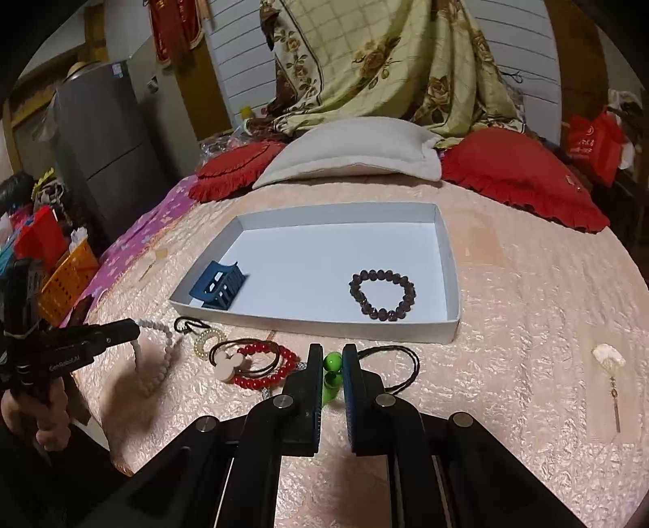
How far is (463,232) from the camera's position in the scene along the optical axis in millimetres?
309

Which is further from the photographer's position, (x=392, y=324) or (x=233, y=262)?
(x=233, y=262)

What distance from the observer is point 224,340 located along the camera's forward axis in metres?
0.258

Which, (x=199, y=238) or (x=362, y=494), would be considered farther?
(x=199, y=238)

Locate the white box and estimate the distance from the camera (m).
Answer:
[446, 325], 0.187 m

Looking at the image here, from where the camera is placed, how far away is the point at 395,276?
265 millimetres

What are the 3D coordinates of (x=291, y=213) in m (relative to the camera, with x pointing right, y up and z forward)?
(-0.057, 0.121, 0.392)

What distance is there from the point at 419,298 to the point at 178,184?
41.27 inches

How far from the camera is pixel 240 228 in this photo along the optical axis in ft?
1.400

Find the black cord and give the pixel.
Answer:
(402, 366)

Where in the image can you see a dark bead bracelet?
(381, 295)

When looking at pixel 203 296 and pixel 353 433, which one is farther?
pixel 203 296

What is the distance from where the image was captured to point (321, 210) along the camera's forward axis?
37.4 cm

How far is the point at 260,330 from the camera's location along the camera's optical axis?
0.262 m

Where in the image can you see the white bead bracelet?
(156, 362)

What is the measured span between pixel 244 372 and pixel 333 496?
0.135 metres

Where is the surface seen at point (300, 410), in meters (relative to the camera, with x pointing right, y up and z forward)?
(-0.009, -0.040, 0.076)

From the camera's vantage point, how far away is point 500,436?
0.435ft

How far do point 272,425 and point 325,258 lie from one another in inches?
10.62

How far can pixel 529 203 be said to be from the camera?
12.24 inches

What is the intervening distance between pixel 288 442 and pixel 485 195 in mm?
480
